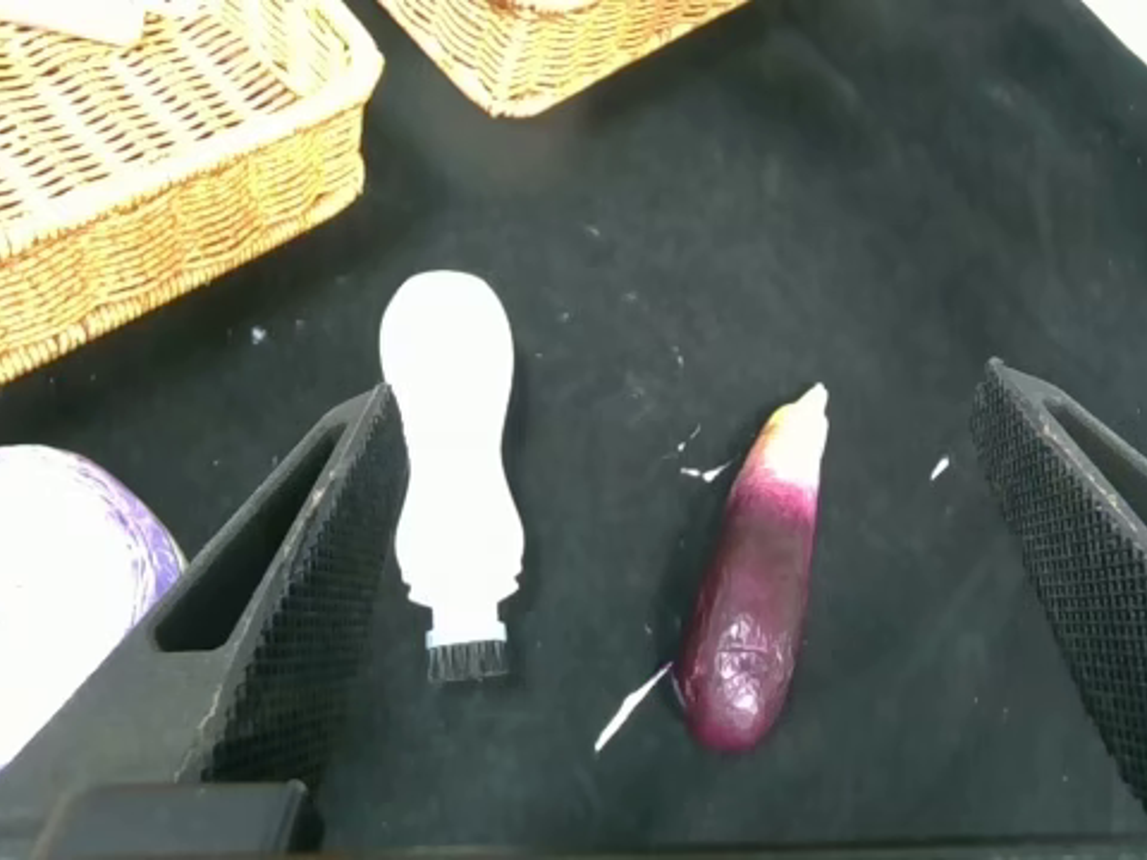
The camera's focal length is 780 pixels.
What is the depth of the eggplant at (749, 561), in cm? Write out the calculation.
Physical size ≈ 3.5 cm
Endpoints: (716, 551), (807, 579)
Apparent size = √((807 - 716)² + (579 - 551)²) = 95 px
Depth = focal length × physical size / apparent size = 780 × 3.5 / 95 = 28.7 cm
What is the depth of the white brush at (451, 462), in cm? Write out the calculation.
Physical size ≈ 14.9 cm
Endpoints: (442, 272), (463, 680)
Apparent size = √((463 - 442)² + (680 - 272)²) = 409 px
Depth = focal length × physical size / apparent size = 780 × 14.9 / 409 = 28.4 cm
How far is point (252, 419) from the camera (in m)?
0.276
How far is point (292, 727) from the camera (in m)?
0.081
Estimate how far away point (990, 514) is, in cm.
37.9
